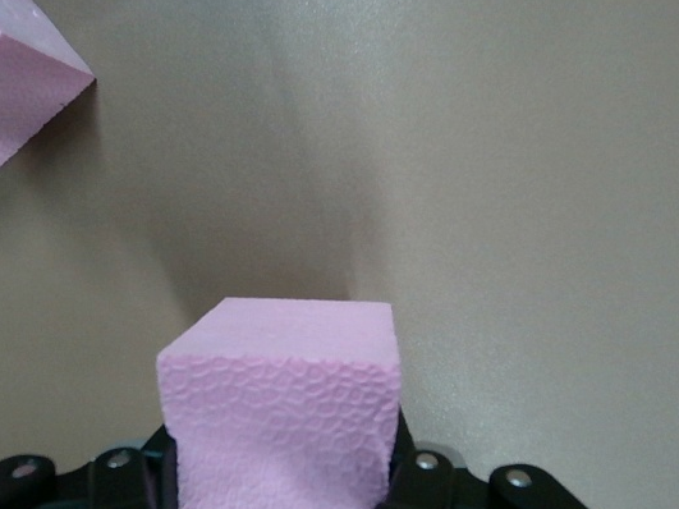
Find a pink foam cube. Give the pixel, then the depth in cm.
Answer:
[283,423], 11.7 cm

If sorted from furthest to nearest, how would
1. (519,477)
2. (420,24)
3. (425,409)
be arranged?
(425,409), (420,24), (519,477)

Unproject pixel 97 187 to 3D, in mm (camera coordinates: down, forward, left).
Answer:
(-29, 207, 103)

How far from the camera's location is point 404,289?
21.2cm

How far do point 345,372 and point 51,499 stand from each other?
0.069 meters

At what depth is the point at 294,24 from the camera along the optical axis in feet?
0.650

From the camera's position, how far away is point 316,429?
11.7cm

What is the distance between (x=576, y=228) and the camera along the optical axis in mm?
208

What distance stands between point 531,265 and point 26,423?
23.5 centimetres

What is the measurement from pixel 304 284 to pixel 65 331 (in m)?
0.109

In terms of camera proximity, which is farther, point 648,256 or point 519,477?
point 648,256

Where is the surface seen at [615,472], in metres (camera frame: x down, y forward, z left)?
(0.096, 0.223, -0.122)

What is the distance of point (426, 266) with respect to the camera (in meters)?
0.211

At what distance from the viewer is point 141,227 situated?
0.209m

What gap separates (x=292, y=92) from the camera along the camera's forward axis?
202 mm

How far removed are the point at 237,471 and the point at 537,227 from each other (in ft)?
0.502

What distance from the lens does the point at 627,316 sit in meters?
0.213

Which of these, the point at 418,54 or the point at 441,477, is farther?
the point at 418,54
